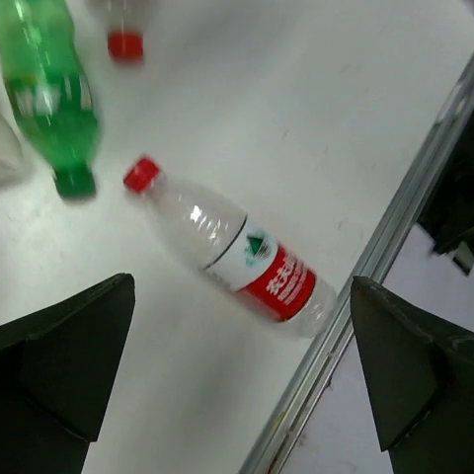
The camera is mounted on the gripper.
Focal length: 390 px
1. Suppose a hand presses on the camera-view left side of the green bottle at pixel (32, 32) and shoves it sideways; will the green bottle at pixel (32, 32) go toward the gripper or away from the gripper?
Toward the gripper
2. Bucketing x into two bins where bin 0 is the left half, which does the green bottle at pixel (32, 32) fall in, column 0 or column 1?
Column 0
